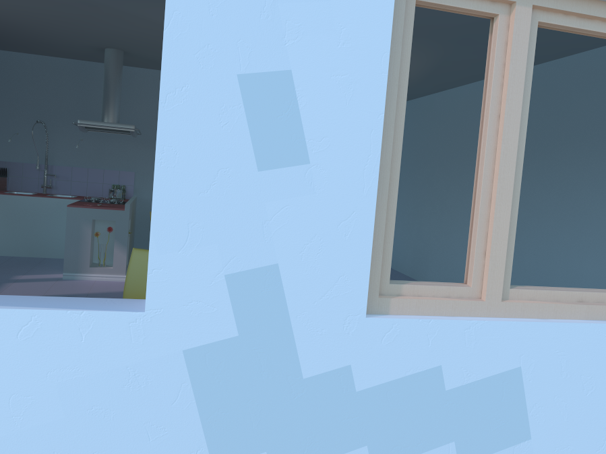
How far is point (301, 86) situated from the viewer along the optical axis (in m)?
2.00

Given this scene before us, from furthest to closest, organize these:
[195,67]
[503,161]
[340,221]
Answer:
[503,161] > [340,221] > [195,67]

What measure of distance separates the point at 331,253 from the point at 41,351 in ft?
3.22

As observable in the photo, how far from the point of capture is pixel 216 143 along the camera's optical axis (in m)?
1.95

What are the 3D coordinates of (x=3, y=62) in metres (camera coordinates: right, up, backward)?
(-3.75, 2.06, -7.56)

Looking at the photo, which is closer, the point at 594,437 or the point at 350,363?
the point at 350,363

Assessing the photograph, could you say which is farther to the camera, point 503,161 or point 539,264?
point 539,264

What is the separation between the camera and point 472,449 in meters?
2.28

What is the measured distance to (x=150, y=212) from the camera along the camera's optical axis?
22.3 ft

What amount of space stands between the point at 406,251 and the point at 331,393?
6.45m

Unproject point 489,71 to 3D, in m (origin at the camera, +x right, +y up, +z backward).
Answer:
(0.71, 0.59, -2.26)

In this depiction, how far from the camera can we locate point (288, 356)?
6.81 feet

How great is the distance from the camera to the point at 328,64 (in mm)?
2012

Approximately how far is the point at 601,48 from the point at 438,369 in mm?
3880

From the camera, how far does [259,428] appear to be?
6.80 feet

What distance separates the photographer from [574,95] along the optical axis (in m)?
5.10

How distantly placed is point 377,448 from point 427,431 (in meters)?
0.20

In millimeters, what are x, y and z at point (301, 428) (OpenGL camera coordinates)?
(-4, -710, -2111)

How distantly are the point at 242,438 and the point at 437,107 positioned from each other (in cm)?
642

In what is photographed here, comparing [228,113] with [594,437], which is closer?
[228,113]

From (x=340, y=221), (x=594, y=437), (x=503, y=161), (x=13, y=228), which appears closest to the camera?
(x=340, y=221)

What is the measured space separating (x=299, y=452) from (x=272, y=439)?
11 cm

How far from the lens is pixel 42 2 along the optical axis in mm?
5078
